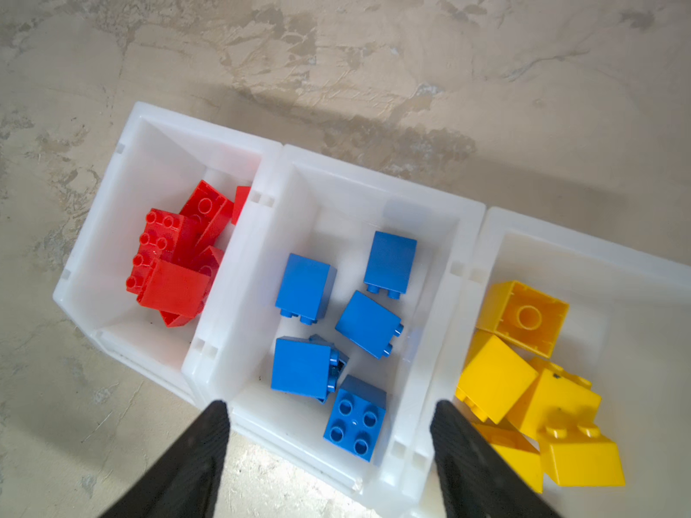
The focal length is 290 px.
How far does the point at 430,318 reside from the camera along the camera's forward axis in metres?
0.153

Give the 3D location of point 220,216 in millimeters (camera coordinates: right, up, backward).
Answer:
(-106, 34, -241)

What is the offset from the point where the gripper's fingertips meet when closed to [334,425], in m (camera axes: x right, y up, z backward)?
(-0.002, -0.050, -0.092)

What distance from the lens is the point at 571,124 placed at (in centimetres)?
23.2

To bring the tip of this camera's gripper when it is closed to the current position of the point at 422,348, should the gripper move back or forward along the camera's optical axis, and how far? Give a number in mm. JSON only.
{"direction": "forward", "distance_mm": 56}

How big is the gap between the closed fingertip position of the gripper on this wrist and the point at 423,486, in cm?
8.4

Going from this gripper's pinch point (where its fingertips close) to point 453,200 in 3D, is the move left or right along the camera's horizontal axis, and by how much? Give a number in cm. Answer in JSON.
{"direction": "right", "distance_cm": 6.3}

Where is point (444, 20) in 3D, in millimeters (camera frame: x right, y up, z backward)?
(87, 198, -261)

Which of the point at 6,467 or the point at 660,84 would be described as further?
the point at 6,467

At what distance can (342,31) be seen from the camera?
27.4cm

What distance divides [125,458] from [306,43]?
393 mm

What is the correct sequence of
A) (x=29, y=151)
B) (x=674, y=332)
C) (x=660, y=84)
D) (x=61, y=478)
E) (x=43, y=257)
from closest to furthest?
1. (x=674, y=332)
2. (x=660, y=84)
3. (x=61, y=478)
4. (x=43, y=257)
5. (x=29, y=151)

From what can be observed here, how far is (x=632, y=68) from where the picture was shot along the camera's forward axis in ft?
0.762

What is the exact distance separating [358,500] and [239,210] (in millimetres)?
213

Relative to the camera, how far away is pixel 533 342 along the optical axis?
0.590 ft

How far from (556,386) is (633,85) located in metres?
0.221

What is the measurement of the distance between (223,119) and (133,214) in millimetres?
124

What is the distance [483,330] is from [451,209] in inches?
3.28

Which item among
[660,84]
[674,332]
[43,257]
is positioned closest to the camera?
[674,332]

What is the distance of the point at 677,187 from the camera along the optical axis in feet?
0.710

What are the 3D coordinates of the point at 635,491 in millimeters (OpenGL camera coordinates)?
(145, -109, -156)

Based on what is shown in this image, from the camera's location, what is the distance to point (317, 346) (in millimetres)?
198

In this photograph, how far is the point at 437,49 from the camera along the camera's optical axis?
25.7cm

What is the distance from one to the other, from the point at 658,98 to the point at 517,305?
0.632 feet

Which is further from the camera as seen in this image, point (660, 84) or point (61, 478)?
point (61, 478)

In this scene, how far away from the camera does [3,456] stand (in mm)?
265

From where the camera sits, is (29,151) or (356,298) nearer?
(356,298)
